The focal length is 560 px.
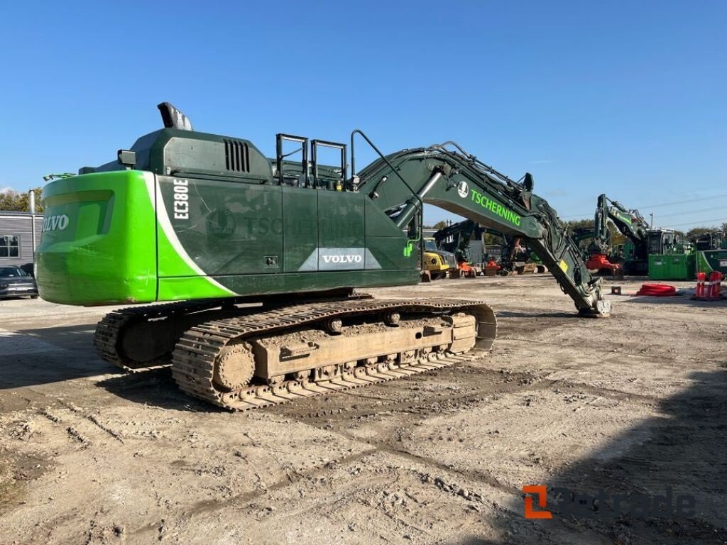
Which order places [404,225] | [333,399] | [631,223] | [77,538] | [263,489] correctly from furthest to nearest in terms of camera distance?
[631,223] > [404,225] > [333,399] > [263,489] > [77,538]

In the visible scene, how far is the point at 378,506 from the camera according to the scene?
12.0 ft

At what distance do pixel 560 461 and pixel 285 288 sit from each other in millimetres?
3330

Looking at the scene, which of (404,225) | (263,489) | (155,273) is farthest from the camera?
(404,225)

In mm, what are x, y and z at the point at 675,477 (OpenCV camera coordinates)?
(2262, 1490, 4078)

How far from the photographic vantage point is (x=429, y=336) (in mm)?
7863

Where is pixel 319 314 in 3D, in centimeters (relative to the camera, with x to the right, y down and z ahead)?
(-49, 46, 629)

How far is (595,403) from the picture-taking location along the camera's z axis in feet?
19.7

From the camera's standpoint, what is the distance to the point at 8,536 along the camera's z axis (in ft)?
10.8

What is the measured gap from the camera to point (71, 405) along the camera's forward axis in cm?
617

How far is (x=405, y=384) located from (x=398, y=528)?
3.63 m

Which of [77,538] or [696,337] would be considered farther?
[696,337]

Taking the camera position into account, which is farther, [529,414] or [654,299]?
[654,299]

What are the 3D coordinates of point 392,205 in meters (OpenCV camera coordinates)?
(0.41, -0.94, 7.91)

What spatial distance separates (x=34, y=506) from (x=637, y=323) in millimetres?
11976

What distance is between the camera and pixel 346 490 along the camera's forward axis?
3895 millimetres

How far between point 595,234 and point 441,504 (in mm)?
29420

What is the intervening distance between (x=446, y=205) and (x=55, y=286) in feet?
19.7

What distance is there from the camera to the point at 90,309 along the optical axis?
16609mm

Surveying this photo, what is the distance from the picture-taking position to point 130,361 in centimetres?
748

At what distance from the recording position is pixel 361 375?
700 centimetres

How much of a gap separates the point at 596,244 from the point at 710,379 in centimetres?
2583
